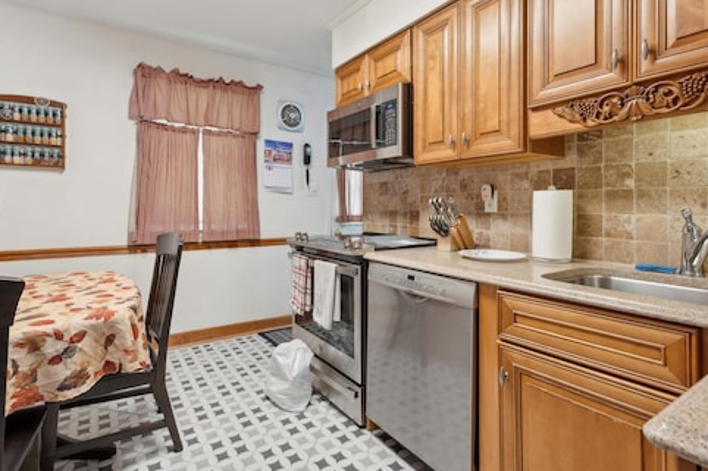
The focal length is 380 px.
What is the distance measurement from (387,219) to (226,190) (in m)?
1.37

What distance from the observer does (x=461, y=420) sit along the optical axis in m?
1.50

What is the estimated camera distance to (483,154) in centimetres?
177

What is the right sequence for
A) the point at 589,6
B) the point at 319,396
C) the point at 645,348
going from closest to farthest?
1. the point at 645,348
2. the point at 589,6
3. the point at 319,396

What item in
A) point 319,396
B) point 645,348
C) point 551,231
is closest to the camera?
point 645,348

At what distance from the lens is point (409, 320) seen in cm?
168

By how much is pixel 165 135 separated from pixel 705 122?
3.02m

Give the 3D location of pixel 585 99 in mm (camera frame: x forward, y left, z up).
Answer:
(1453, -846, 511)

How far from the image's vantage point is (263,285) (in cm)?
338

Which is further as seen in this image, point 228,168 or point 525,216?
point 228,168

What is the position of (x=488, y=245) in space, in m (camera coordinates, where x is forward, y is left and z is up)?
(2.09, -0.70, -0.05)

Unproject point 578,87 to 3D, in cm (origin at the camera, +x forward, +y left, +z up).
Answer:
(145, -82, 55)

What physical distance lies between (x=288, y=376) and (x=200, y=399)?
55 centimetres

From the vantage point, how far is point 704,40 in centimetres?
117

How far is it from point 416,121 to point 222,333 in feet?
7.65

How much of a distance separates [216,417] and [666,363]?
6.31 feet

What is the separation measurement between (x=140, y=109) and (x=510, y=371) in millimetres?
2842

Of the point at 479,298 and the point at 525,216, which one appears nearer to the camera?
the point at 479,298

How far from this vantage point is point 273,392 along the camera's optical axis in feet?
7.09

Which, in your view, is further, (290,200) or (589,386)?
(290,200)

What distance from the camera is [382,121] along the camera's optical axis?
2195mm

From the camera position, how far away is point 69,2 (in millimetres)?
2199

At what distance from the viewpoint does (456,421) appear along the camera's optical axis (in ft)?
4.99
